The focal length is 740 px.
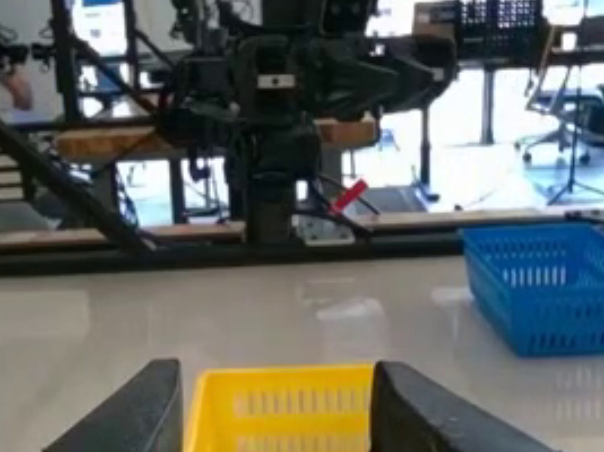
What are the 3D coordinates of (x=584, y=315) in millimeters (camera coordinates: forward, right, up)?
(556, 203, -66)

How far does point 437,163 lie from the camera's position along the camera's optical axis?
3.293 metres

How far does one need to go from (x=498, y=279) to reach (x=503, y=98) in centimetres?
288.2

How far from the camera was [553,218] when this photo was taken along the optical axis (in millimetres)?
852

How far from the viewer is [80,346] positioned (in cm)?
63.2

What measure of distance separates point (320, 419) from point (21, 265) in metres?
0.536

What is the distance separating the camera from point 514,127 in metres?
3.337

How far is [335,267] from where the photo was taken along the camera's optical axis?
2.651 ft

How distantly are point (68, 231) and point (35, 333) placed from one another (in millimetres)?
248

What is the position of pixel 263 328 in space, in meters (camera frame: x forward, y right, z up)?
(0.656, -0.035, -0.092)

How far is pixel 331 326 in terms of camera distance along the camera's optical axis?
2.157 feet

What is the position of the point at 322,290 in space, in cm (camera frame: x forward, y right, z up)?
(74.9, 1.9, -6.5)

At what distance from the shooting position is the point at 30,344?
641 millimetres

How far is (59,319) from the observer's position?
0.700 metres

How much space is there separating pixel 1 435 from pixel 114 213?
35.1 centimetres

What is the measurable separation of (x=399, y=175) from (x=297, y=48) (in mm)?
2668

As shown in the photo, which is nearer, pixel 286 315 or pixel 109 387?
pixel 109 387

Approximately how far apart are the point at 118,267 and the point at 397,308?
328 millimetres

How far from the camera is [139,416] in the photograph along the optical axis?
0.083m
